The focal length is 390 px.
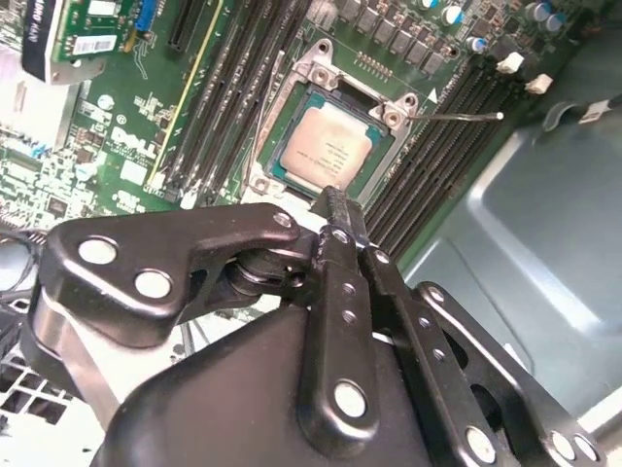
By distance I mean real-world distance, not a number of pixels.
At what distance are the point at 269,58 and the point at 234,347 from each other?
179 mm

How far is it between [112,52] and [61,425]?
0.218 metres

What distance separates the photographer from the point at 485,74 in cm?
20.9

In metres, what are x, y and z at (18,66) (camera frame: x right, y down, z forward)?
(-0.152, -0.086, 0.199)

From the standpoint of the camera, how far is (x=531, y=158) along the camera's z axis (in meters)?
0.212

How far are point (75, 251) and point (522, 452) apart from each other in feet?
0.323

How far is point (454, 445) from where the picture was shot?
2.48 inches

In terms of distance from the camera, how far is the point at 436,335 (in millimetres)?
92

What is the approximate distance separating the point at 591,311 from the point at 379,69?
15.3 cm

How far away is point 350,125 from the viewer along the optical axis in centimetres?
21.8

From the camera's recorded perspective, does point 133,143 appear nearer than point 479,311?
No

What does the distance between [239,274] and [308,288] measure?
0.022 metres

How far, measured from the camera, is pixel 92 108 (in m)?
0.218

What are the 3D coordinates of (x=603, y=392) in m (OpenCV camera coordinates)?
(0.091, 0.050, 0.117)

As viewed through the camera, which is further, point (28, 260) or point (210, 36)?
point (28, 260)

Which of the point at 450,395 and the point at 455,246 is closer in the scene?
the point at 450,395

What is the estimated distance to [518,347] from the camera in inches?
6.38

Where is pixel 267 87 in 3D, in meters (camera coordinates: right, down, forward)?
(-0.023, -0.080, 0.212)

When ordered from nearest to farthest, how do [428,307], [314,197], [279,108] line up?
[428,307] → [279,108] → [314,197]

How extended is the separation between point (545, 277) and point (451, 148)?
9.6 centimetres

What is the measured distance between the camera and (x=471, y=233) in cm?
22.4

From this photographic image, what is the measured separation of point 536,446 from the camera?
3.13 inches

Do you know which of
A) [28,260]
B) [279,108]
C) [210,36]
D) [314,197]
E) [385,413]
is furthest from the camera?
[28,260]
